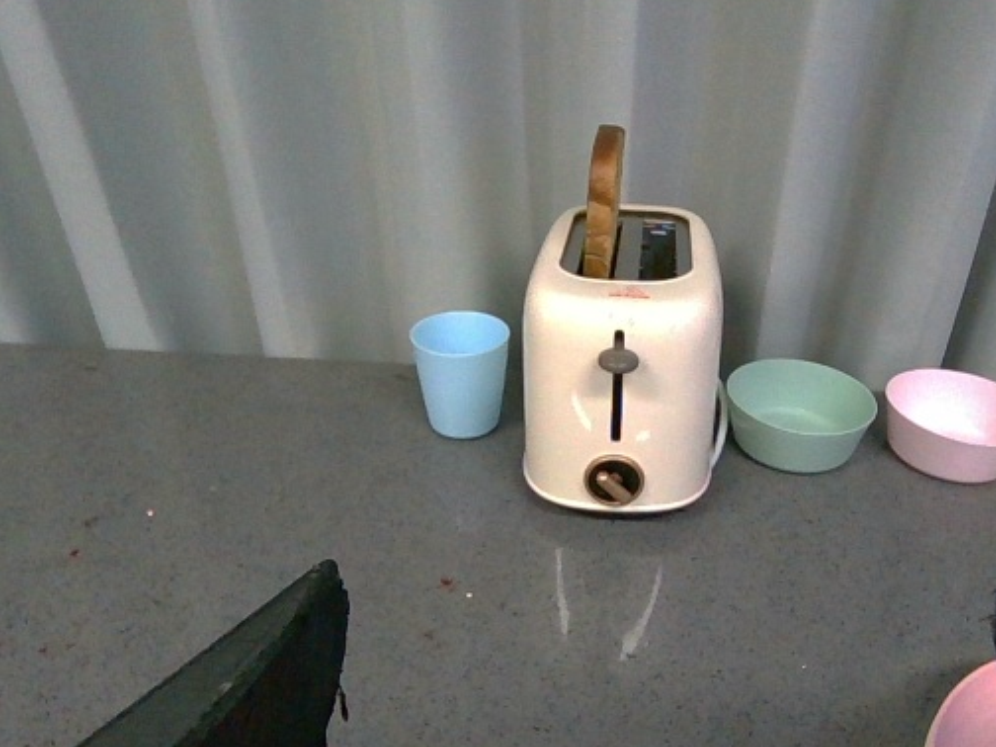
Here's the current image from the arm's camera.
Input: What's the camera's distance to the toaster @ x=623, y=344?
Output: 47.5 cm or so.
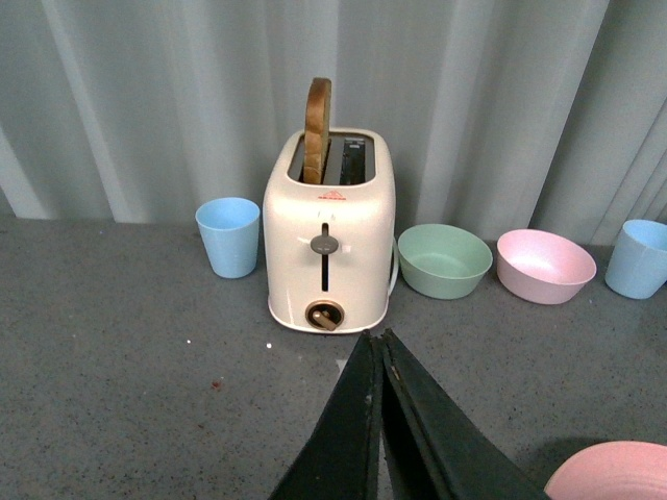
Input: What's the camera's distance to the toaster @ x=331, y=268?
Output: 39.0 cm or so.
